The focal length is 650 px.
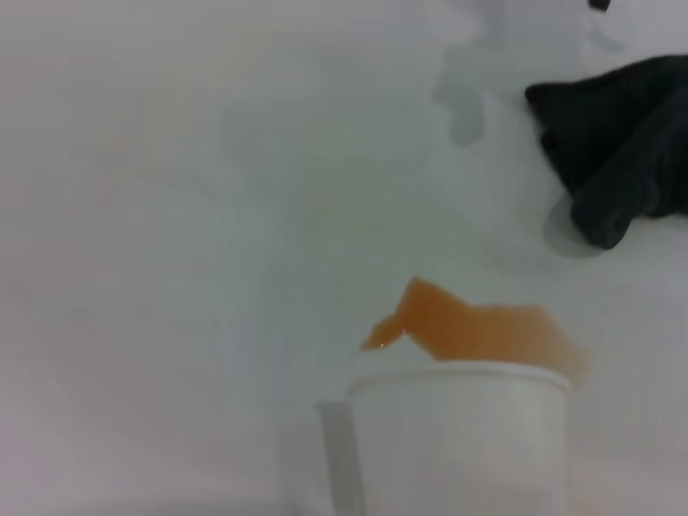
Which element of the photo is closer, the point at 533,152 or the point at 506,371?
the point at 506,371

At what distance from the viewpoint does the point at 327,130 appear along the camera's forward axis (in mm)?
327

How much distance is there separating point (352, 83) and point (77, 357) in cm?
18.9

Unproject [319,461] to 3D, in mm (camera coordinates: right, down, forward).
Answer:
(-7, 76, 249)

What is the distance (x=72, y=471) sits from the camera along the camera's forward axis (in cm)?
24.4

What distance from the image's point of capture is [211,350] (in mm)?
268

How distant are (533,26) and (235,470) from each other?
0.932 ft

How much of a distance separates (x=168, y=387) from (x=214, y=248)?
0.212ft

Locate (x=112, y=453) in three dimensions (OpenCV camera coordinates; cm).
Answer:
(-8.4, 7.2, 24.8)

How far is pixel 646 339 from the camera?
0.280m

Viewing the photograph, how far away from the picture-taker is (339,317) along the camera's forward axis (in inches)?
10.95

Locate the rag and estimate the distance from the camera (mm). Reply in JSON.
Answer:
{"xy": [624, 177], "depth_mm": 284}

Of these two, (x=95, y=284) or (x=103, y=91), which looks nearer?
(x=95, y=284)

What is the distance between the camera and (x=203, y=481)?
244 mm

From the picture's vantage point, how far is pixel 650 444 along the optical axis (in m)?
0.258

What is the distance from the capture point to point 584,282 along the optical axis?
29.2cm

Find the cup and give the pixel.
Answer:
[456,429]

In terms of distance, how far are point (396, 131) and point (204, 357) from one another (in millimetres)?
147
